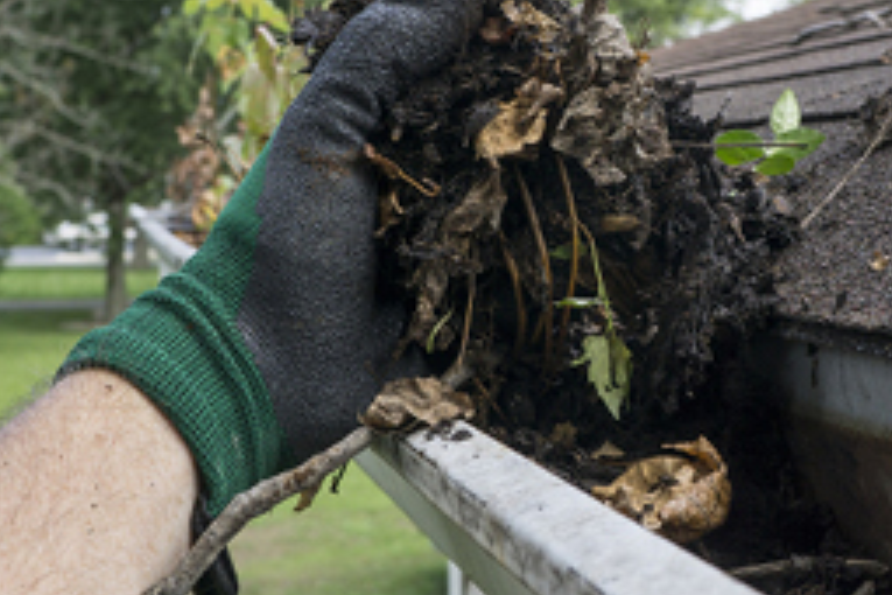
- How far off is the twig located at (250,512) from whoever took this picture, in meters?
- The range from the camera to the twig located at (250,512) is 0.357 m.
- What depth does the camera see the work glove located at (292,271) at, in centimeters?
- Along the camera's viewing axis, the work glove located at (292,271) is 38.2 cm out.
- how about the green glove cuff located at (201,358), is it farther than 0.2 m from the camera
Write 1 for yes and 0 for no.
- 1
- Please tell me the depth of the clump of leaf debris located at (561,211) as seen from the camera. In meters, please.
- The distance between the lens and the clump of leaf debris located at (561,211) is 0.378 m.
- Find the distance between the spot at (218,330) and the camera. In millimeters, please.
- The spot at (218,330) is at a depth of 380 mm.
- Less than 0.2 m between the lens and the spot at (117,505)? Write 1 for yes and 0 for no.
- 0
